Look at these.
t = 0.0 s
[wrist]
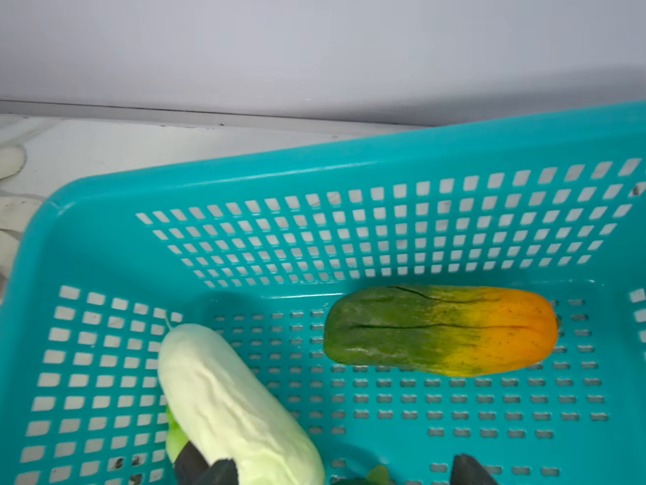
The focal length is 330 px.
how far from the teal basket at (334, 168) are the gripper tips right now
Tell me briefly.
Distance is 11.1 centimeters.
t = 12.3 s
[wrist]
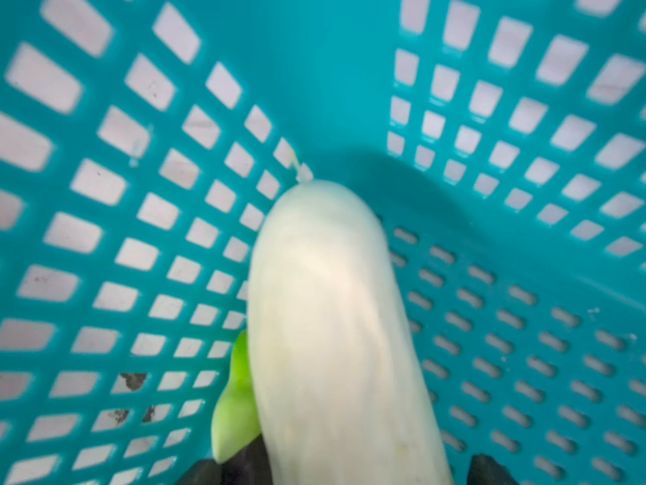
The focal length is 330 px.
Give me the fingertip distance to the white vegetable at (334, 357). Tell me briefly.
Something like 3.8 centimeters.
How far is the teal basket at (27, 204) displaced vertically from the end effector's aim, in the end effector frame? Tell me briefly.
7.4 centimeters up.
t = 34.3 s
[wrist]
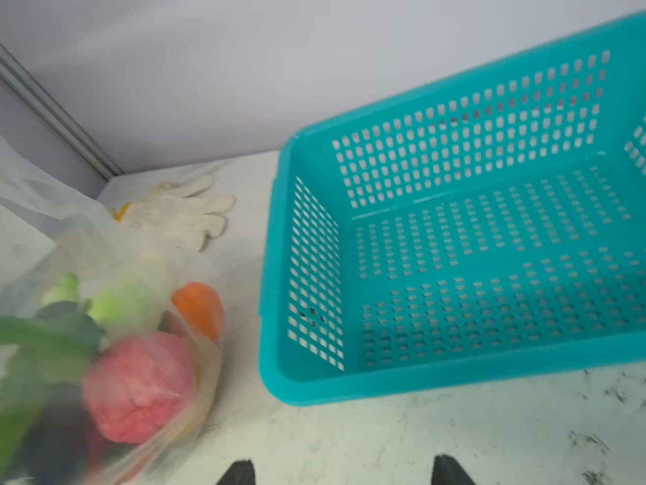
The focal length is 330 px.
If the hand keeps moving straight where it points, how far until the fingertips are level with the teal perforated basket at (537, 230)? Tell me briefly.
It's 24.1 centimeters.
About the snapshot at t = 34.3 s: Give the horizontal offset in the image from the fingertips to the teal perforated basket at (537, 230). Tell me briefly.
Close to 19.3 centimeters right.
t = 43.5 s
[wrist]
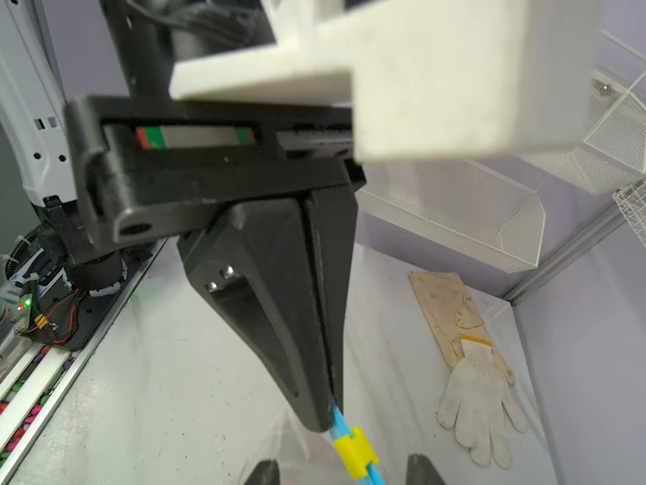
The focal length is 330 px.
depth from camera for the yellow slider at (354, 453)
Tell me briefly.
The depth is 11.6 centimeters.
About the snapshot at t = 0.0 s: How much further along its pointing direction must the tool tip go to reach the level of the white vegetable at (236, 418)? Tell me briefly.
The white vegetable at (236, 418): 6.9 centimeters.
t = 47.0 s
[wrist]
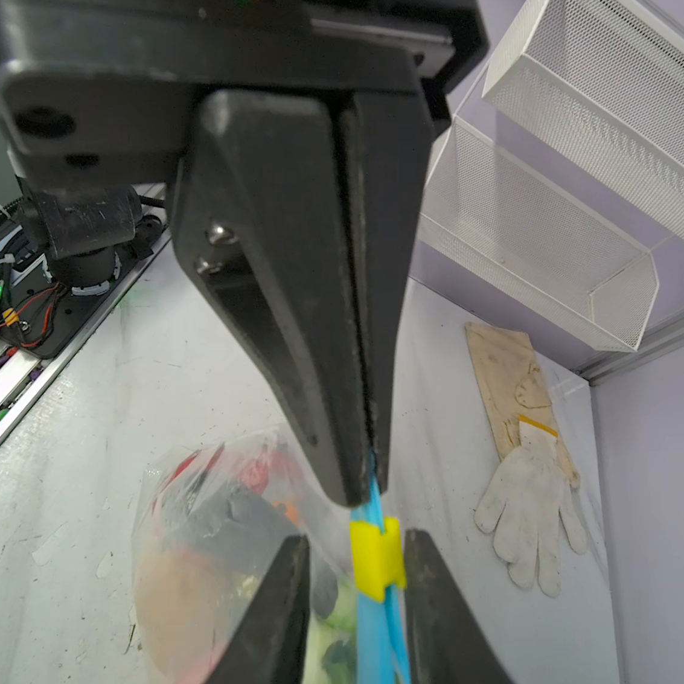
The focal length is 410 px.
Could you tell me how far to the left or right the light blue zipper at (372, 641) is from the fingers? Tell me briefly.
0.5 centimeters right to line up with the light blue zipper at (372, 641).
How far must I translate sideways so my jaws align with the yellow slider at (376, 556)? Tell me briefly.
It comes to 0.6 centimeters right.
